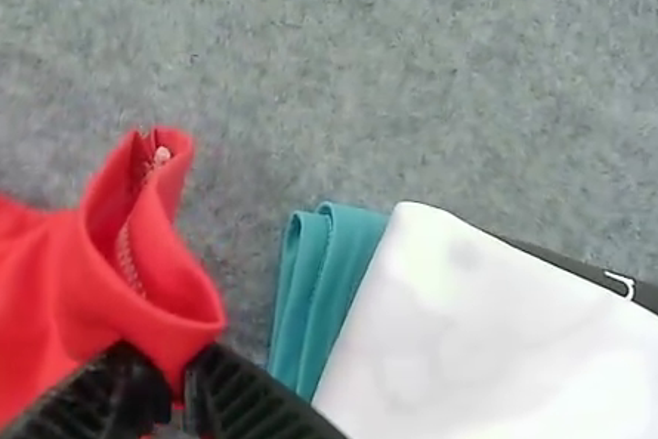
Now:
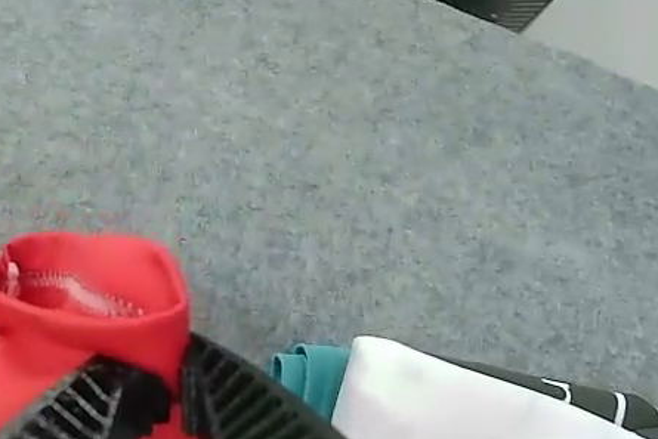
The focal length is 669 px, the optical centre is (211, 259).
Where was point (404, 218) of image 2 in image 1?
[472, 57]
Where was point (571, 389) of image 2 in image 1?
[635, 285]
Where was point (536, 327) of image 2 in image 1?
[602, 207]
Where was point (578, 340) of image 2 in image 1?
[647, 227]
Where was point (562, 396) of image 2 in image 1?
[624, 293]
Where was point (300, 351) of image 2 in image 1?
[326, 210]
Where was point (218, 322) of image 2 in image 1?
[229, 162]
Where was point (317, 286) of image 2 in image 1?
[353, 132]
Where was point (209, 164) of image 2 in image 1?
out of view
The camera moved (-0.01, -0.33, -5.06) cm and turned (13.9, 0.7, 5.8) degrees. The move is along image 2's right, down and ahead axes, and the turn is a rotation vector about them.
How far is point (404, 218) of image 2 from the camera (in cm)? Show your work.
Match in image 1: (472, 57)
Lens distortion: small
With the camera's turn undone = (472, 57) rotated by (-13.9, -0.7, -5.8) degrees = (438, 202)
Parallax in x = 438 − 404 = 34 px
Pixels from centre = 438 − 211 = 227 px
Depth = (focal length × move right − pixels from centre × move ahead) ÷ parallax = (669 × (-0.01) − 227 × (-5.06)) ÷ 34 = (-6.69 − (-1148.62)) ÷ 34 = 1141.93 ÷ 34 = 33.6 cm
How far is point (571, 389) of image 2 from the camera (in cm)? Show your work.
Match in image 1: (635, 285)
Lens distortion: small
With the camera's turn undone = (635, 285) rotated by (-13.9, -0.7, -5.8) degrees = (646, 407)
Parallax in x = 646 − 571 = 75 px
Pixels from centre = 646 − 211 = 435 px
Depth = (focal length × move right − pixels from centre × move ahead) ÷ parallax = (669 × (-0.01) − 435 × (-5.06)) ÷ 75 = (-6.69 − (-2201.1)) ÷ 75 = 2194.41 ÷ 75 = 29.3 cm
